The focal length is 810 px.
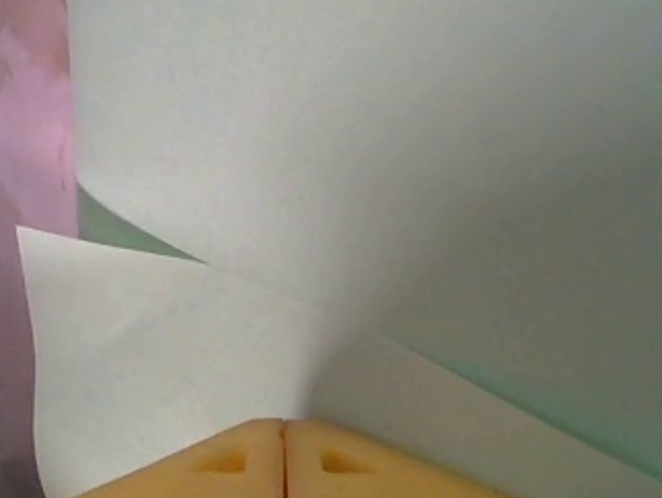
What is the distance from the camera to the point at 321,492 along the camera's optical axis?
0.076m

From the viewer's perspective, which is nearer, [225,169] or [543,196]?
[543,196]

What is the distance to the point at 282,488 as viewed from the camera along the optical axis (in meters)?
0.077

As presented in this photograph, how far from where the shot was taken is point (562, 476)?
75 mm

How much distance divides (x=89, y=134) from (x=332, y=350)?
0.052 meters

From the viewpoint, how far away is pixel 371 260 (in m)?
0.084

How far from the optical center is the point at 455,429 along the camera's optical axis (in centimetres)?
8.2

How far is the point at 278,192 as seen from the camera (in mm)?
91

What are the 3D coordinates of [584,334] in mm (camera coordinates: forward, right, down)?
(70, 21, 7)

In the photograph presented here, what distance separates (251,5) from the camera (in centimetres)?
8.7

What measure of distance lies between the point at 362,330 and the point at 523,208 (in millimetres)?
25

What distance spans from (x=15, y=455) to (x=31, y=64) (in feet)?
0.274

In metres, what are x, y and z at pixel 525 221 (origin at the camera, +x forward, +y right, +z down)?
(0.071, 0.017, -0.003)

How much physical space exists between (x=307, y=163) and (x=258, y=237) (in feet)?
0.043

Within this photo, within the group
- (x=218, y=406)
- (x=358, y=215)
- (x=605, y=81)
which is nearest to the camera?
(x=605, y=81)

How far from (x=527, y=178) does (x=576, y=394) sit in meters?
0.019

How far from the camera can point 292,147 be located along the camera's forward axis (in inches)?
3.47

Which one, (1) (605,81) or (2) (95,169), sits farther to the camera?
(2) (95,169)

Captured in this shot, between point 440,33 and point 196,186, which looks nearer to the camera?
point 440,33

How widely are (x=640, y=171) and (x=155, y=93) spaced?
63 mm

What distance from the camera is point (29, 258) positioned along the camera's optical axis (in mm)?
140

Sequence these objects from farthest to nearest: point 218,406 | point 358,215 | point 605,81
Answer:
point 218,406, point 358,215, point 605,81

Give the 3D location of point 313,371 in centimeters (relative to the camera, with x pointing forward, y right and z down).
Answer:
(9.5, -0.2, 1.4)
